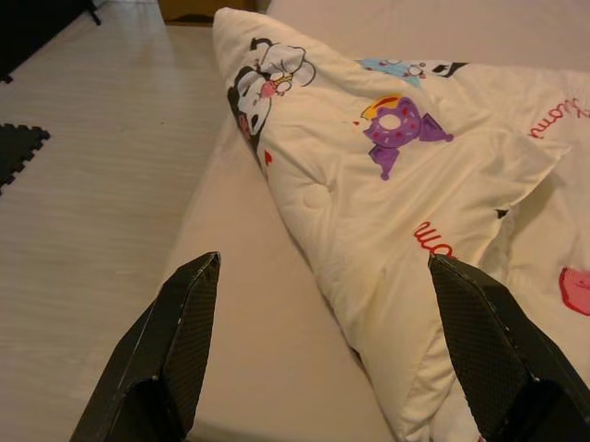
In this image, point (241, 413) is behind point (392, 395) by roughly 6.7 cm.
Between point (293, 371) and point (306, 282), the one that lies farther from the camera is point (306, 282).
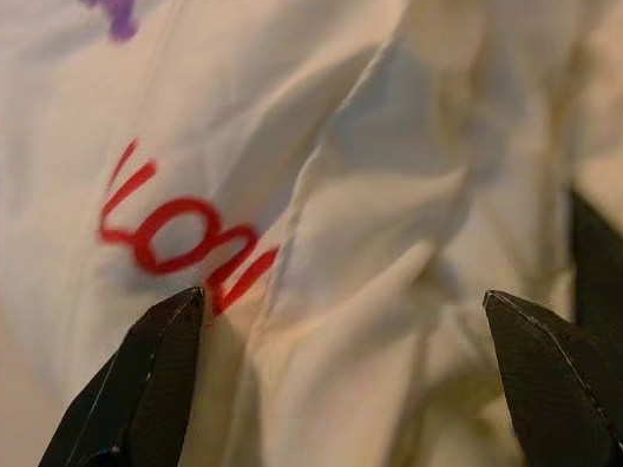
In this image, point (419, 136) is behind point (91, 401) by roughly 3.7 cm.
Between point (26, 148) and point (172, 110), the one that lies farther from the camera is point (26, 148).
